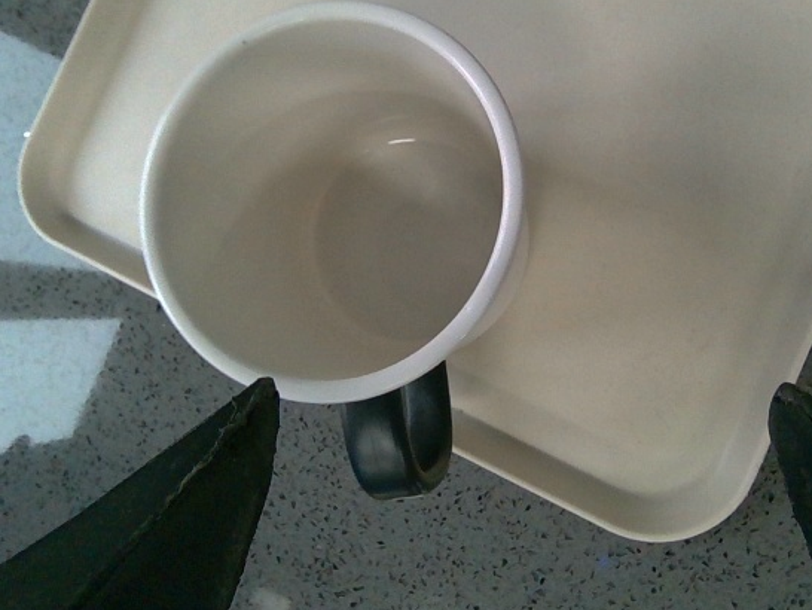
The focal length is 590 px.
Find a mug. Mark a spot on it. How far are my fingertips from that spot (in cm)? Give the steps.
Where the fingertips would meet: at (522, 399), depth ≈ 10.0 cm
Mug: at (332, 217), depth ≈ 22.5 cm
Forward = object depth - fingertip depth = 22.5 - 10.0 = 12.5 cm
Right of the fingertips ≈ -6.3 cm
Down from the fingertips ≈ -4.1 cm
Straight-line distance = √(forward² + right² + down²) = √(12.5² + (-6.3)² + (-4.1)²) = 14.6 cm
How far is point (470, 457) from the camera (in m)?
0.203
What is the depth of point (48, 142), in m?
0.240
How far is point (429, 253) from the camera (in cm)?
21.9
